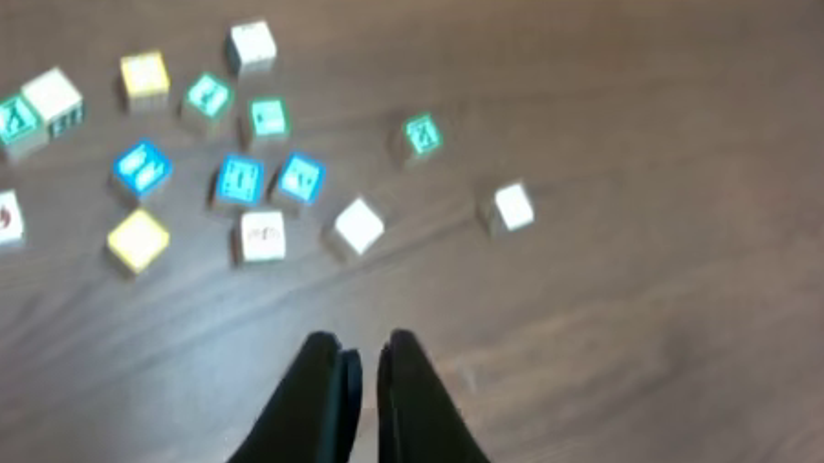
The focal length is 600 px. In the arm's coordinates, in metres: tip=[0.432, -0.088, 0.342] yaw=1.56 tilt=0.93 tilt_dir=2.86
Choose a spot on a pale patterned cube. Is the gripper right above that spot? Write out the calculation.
Pale patterned cube: pixel (48, 90)
Spot straight below the gripper: (167, 405)
Offset right in the image: about -0.109 m
Offset up in the image: about 0.201 m
Image right, in the arm's axes = (cos(yaw), sin(yaw)) = (cos(1.56), sin(1.56)) = (0.011, 1.000)
Image up, in the arm's axes = (-sin(yaw), cos(yaw)) = (-1.000, 0.011)
Move = offset right * image right + offset up * image up = -0.109 * (0.011, 1.000) + 0.201 * (-1.000, 0.011) = (-0.202, -0.107) m
Goal = tip + move = (0.432, -0.088) + (-0.202, -0.107) = (0.230, -0.195) m
Distance to move = sqrt((-0.202)^2 + (-0.107)^2) = 0.229 m
Lined up (within 0.02 m)? 0.229 >= 0.02, so no
